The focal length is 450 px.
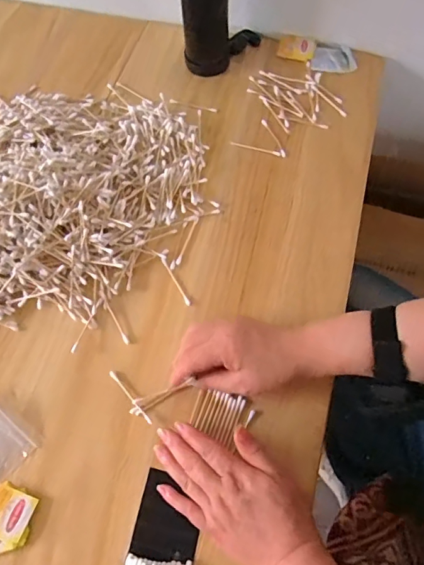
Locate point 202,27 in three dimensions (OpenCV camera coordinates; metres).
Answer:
(-0.013, -0.365, 0.646)

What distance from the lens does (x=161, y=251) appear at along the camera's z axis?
0.558 m

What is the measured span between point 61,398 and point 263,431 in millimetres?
215

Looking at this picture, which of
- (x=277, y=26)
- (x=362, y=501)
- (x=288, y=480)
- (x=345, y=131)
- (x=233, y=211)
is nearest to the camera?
(x=288, y=480)

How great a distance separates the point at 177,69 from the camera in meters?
0.713

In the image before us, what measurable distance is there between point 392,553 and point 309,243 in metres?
0.349

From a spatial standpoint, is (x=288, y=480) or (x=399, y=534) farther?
(x=399, y=534)

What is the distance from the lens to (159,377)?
0.485 meters

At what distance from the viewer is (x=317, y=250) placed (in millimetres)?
558

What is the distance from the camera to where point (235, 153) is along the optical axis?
0.625 metres

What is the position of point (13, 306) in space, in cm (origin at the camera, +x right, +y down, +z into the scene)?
(-22.9, 2.8, 52.0)

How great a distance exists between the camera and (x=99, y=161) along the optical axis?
60.2cm

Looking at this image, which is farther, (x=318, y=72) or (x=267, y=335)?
(x=318, y=72)

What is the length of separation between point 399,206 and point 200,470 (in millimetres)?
672

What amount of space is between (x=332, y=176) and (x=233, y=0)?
0.388 m

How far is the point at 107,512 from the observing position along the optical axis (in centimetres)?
43.5

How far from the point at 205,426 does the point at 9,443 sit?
199mm

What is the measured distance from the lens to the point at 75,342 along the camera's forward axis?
50.4cm

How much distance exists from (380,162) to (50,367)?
0.659 meters

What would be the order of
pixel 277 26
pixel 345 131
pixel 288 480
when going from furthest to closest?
1. pixel 277 26
2. pixel 345 131
3. pixel 288 480

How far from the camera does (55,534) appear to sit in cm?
42.8

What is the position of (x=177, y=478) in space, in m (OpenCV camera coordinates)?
(-0.033, 0.187, 0.431)

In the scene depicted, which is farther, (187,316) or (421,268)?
(421,268)
